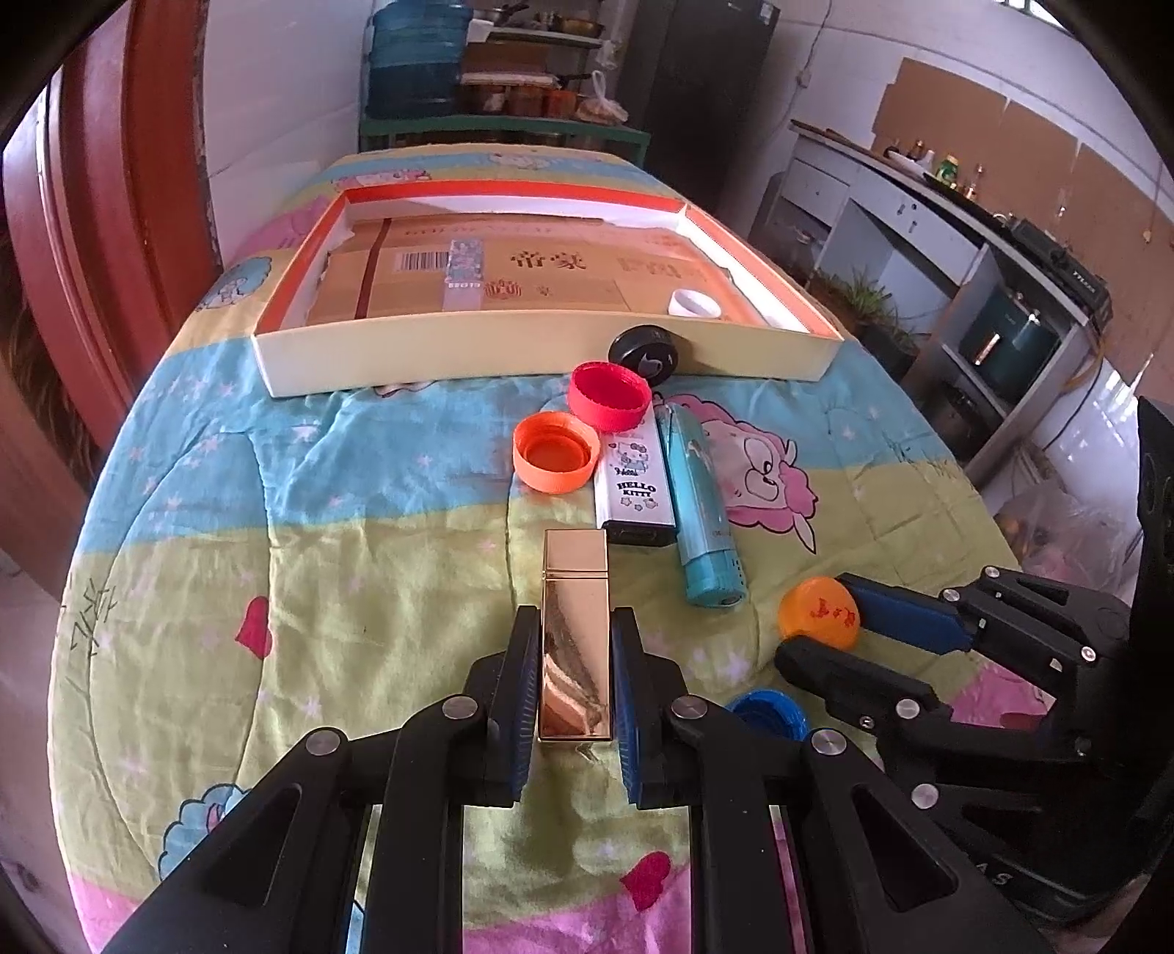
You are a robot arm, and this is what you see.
- the orange lid at (556,448) measured width: 30 mm
- viewer distance to the red cap at (609,395): 168 mm
